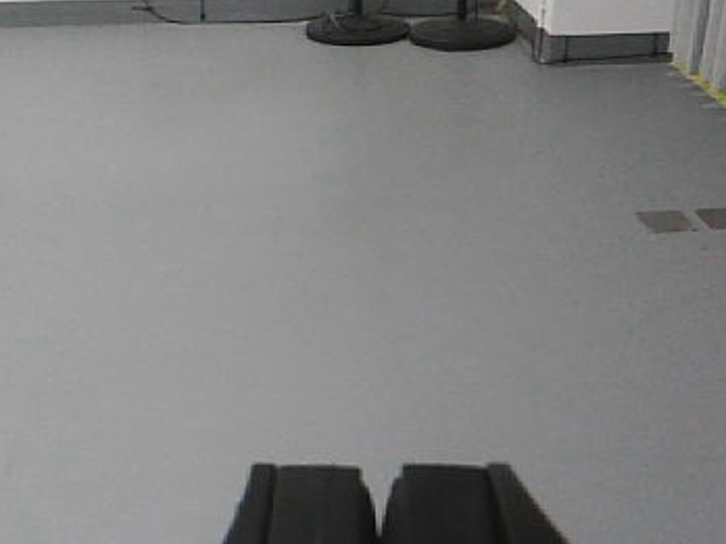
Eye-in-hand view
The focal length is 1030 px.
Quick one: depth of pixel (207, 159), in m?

2.737 m.

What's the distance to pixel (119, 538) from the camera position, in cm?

144.9 cm.

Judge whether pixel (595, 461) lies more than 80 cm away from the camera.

Yes.

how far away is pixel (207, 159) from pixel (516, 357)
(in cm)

121.6 cm.

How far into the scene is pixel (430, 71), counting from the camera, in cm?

340.8 cm.

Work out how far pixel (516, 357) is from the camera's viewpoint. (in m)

1.841 m.

